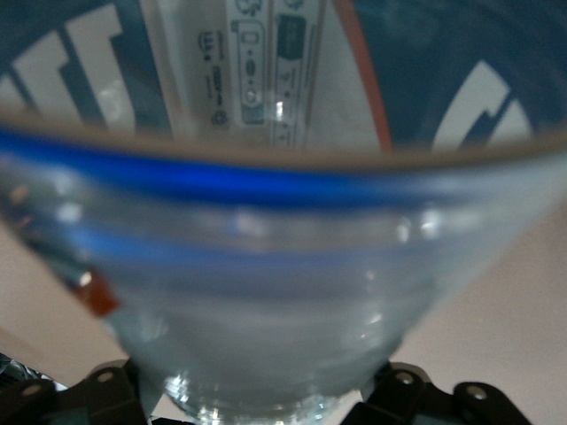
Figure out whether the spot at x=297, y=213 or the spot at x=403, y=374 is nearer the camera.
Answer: The spot at x=403, y=374.
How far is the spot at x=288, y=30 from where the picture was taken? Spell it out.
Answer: Twenty centimetres.
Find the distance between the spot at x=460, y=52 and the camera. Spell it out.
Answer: Twenty centimetres.
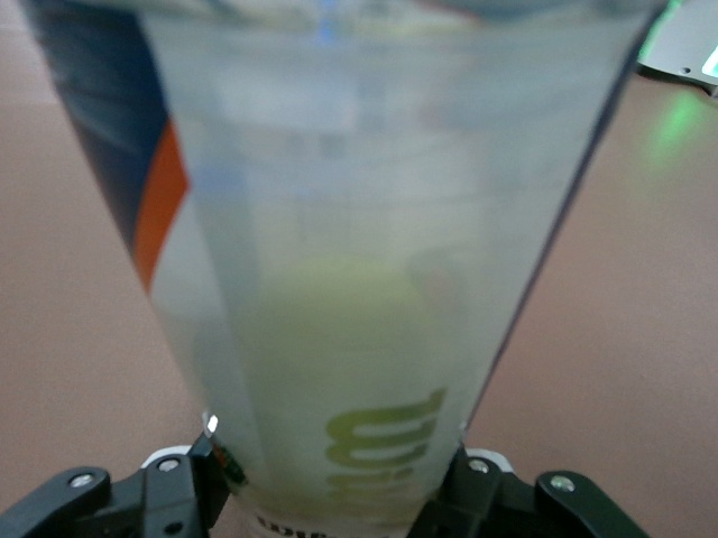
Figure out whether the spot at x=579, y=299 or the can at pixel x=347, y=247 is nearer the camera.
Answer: The can at pixel x=347, y=247.
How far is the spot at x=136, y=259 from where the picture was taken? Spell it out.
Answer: Eight centimetres.
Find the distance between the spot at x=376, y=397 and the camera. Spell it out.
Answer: Eight centimetres.
